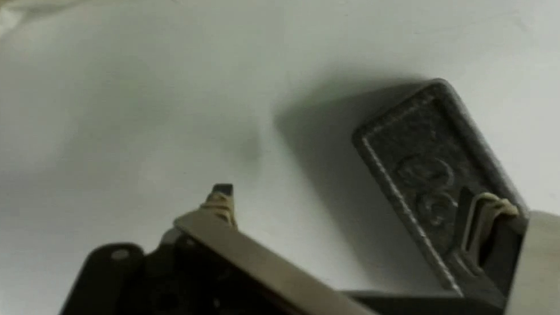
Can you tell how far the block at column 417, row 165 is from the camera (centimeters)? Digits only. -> 20.4
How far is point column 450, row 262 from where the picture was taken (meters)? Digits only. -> 0.212
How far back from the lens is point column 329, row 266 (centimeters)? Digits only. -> 26.1
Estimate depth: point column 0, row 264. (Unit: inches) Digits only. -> 13.5
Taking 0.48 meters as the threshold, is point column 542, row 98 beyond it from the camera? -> no
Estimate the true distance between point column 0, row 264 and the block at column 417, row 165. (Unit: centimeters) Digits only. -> 33.9
